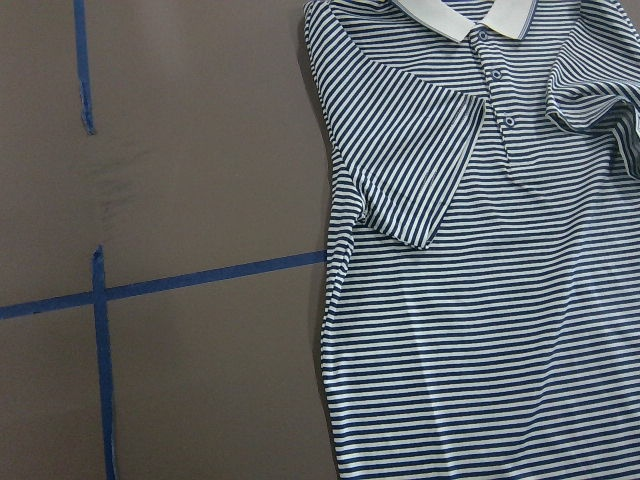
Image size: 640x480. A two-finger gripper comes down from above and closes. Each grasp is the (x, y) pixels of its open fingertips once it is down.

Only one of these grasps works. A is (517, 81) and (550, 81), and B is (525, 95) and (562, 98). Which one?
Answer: B

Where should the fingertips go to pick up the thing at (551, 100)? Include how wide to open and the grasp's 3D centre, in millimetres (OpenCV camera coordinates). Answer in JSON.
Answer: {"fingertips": [[529, 92], [563, 94]], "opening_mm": 35, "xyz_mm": [221, -146, 454]}

